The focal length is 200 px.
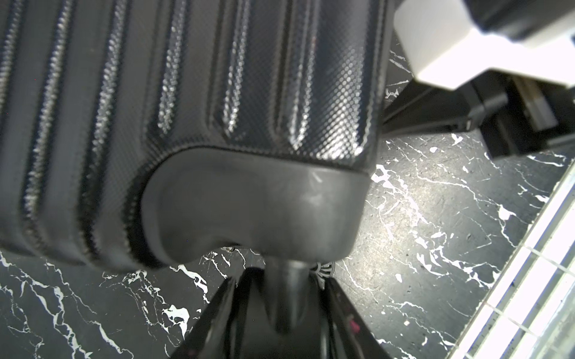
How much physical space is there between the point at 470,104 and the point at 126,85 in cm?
17.2

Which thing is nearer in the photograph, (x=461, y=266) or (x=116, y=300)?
(x=461, y=266)

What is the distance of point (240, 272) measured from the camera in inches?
10.63

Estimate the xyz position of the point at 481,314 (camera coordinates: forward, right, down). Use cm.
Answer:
(23.5, 23.3, 15.2)

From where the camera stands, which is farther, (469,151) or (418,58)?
(469,151)

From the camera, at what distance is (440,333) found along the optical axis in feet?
0.78

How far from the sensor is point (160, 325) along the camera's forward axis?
27.7 cm

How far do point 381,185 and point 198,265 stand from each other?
26.5 cm

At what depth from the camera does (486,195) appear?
243 mm

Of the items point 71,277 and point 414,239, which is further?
point 71,277

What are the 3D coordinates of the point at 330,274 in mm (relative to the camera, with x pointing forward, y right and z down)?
(254, 61, 117)

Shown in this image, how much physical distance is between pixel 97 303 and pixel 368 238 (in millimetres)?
391

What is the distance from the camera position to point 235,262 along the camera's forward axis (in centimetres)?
27.1

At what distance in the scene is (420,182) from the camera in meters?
0.25

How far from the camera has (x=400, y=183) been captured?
255mm

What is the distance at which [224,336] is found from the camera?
0.07m

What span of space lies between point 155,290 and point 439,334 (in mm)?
367
